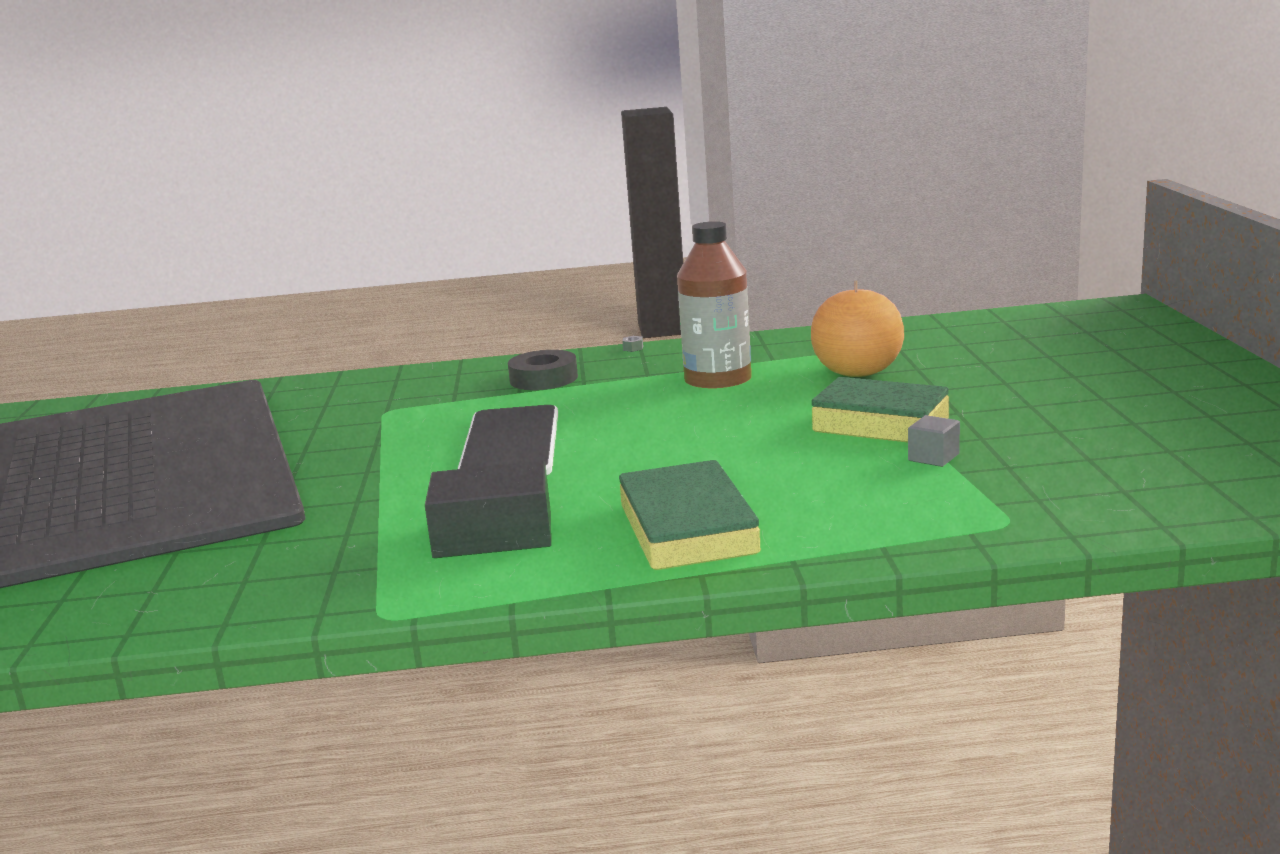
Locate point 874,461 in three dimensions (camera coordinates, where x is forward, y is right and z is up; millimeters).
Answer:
(973, 175, -26)

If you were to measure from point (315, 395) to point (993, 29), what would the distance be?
53.53 inches

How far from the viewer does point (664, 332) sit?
452.5cm

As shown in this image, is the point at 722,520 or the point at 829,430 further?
the point at 829,430

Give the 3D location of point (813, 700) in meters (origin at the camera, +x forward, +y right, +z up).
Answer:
(2.319, 0.308, -0.486)

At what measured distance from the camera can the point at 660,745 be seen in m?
2.23

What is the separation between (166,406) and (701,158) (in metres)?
5.07

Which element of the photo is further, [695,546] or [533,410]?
[533,410]

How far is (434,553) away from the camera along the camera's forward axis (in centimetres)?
87.2

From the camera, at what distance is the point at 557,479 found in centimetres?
98.8

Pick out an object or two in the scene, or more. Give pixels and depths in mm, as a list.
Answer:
- laptop (140, 481): 1017 mm

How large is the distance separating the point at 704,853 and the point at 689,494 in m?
1.23

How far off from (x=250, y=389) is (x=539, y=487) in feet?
1.54

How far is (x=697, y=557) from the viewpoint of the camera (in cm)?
83.3

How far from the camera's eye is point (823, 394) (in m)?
1.04

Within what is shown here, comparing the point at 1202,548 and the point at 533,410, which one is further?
the point at 533,410

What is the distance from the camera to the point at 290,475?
39.69 inches

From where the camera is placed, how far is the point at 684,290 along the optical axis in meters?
1.14
